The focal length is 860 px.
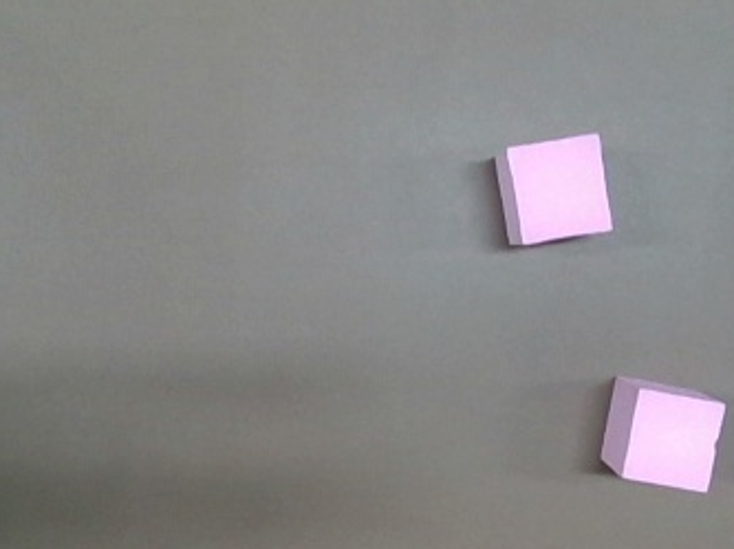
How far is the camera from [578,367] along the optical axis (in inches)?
23.90

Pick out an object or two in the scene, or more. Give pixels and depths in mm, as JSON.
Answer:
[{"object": "pink cubes", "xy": [552, 188], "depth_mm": 553}]

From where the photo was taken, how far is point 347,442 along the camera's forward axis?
610 mm

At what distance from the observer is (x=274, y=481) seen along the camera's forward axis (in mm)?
611

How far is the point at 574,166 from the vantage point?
0.553 metres

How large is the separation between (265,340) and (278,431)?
66 mm

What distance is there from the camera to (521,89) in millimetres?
604

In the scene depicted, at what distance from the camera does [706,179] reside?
1.978 ft

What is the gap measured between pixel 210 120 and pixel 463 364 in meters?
0.246

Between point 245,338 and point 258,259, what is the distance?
5.7 cm

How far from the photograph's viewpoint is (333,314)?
1.996 feet

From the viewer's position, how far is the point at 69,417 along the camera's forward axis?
61.3 cm

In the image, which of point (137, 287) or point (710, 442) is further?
point (137, 287)

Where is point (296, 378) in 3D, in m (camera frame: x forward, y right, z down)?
(0.610, -0.050, 0.075)

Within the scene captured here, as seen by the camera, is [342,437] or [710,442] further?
[342,437]

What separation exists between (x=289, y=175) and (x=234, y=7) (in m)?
0.118

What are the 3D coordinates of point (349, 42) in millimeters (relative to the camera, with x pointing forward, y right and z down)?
(605, -11, -158)
